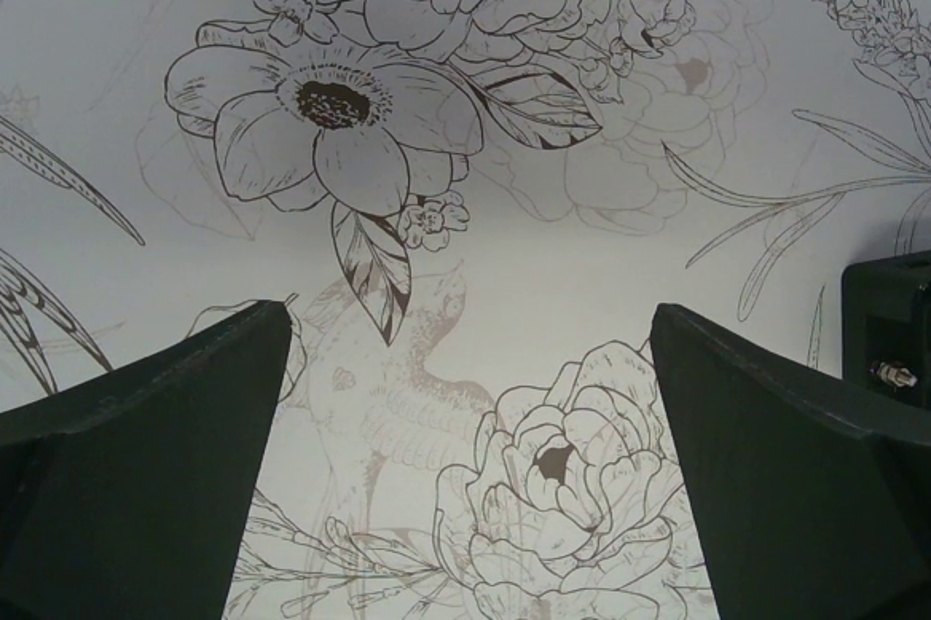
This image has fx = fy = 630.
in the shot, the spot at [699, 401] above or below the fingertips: below
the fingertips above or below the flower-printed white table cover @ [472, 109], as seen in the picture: below
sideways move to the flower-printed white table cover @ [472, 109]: right 0.5 cm
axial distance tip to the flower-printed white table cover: 8.8 cm
